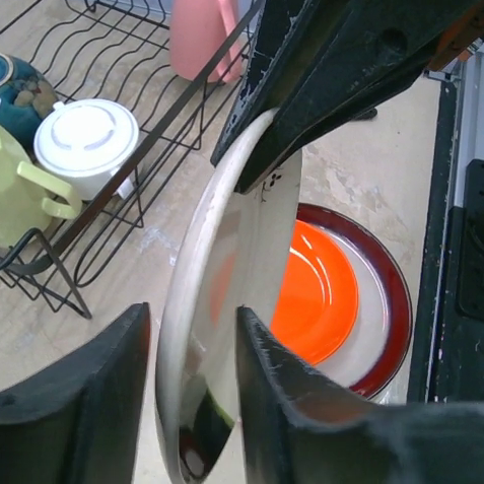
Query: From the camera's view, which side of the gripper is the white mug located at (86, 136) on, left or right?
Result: left
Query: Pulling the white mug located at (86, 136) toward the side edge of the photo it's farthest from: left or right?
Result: right
